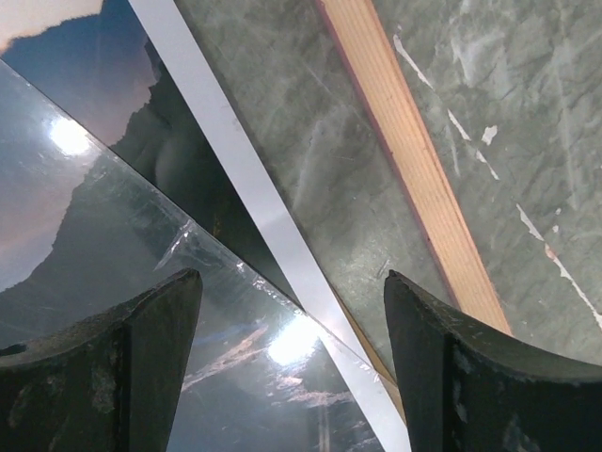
**Please estimate how far the surface at (49, 196) lies from the surface at (435, 120). Give it in cm. Reply in plain English.**
Roughly 17.6cm.

**What's the distance from my viewpoint to the surface at (435, 120), in cm? Reply in plain English.**
Roughly 18.3cm from the viewpoint.

**Along the camera's viewing axis, how much farther is the surface at (49, 196) than the surface at (125, 360), in cm? Reply in plain English.**
Looks like 9.3cm.

**Is the surface at (244, 378) at a shallower depth than the surface at (39, 21)?**
no

**For this image, determine the depth of the surface at (537, 43). Give it in cm. Reply in plain English.**
Depth: 17.6cm.

**how far apart the surface at (244, 378) and the surface at (125, 360)
Give it in cm. Reply in plain English.**
~13.2cm

**How far is the surface at (428, 298) from the surface at (39, 21), in cm? Reply in plain English.**
Looks like 18.0cm.

